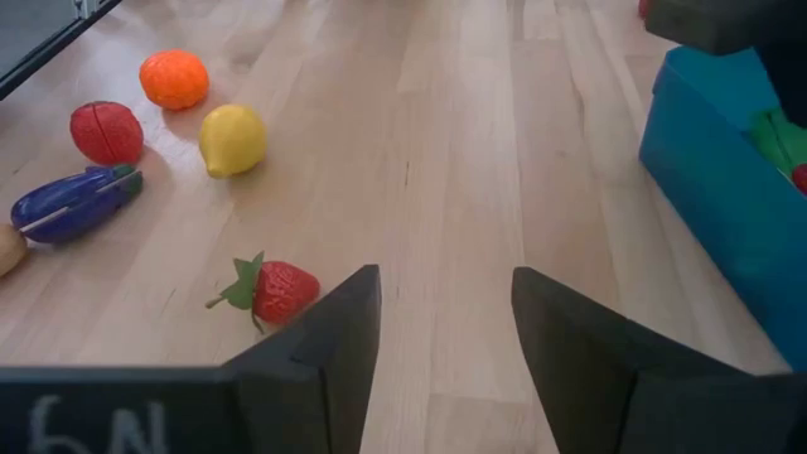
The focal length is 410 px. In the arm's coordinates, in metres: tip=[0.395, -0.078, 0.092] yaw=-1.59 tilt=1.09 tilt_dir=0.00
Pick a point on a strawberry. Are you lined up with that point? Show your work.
Strawberry: at (275, 289)
Going straight down, the gripper lands at: (436, 416)
Gap right in the picture ~ -0.078 m
Gap up in the picture ~ 0.056 m
Picture right, in the arm's axes = (cos(yaw), sin(yaw)) = (cos(-1.59), sin(-1.59)) = (-0.019, -1.000)
Picture up, in the arm's axes = (-sin(yaw), cos(yaw)) = (1.000, -0.019)
Move = gap right * picture right + gap up * picture up = -0.078 * (-0.019, -1.000) + 0.056 * (1.000, -0.019) = (0.057, 0.077) m
Target = tip + move = (0.395, -0.078) + (0.057, 0.077) = (0.452, -0.001) m
Length of the move = sqrt(0.057**2 + 0.077**2) = 0.096 m
Lined up (within 0.02 m)? 0.096 >= 0.02, so no
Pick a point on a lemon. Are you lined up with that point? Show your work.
Lemon: at (233, 130)
Going straight down, the gripper lands at: (436, 416)
Gap right in the picture ~ -0.125 m
Gap up in the picture ~ 0.168 m
Picture right, in the arm's axes = (cos(yaw), sin(yaw)) = (cos(-1.59), sin(-1.59)) = (-0.019, -1.000)
Picture up, in the arm's axes = (-sin(yaw), cos(yaw)) = (1.000, -0.019)
Move = gap right * picture right + gap up * picture up = -0.125 * (-0.019, -1.000) + 0.168 * (1.000, -0.019) = (0.170, 0.122) m
Target = tip + move = (0.395, -0.078) + (0.170, 0.122) = (0.565, 0.044) m
Length of the move = sqrt(0.170**2 + 0.122**2) = 0.209 m
Lined up (within 0.02 m)? 0.209 >= 0.02, so no
